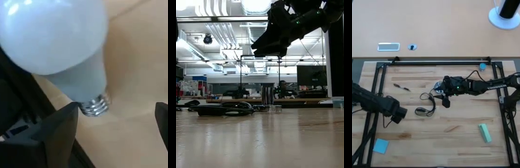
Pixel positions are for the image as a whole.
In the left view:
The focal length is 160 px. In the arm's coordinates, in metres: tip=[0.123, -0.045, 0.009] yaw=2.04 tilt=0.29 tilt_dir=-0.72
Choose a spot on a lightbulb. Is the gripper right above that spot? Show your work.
Lightbulb: at (50, 35)
Going straight down, the gripper lands at: (122, 93)
Offset right in the image: about -0.021 m
Offset up in the image: about 0.054 m
Image right, in the arm's axes = (cos(yaw), sin(yaw)) = (cos(2.04), sin(2.04)) = (-0.452, 0.892)
Image up, in the arm's axes = (-sin(yaw), cos(yaw)) = (-0.892, -0.452)
Move = offset right * image right + offset up * image up = -0.021 * (-0.452, 0.892) + 0.054 * (-0.892, -0.452) = (-0.039, -0.043) m
Goal = tip + move = (0.123, -0.045) + (-0.039, -0.043) = (0.084, -0.088) m
Length of the move = sqrt((-0.039)^2 + (-0.043)^2) = 0.058 m
Lined up (within 0.02 m)? 0.058 >= 0.02, so no
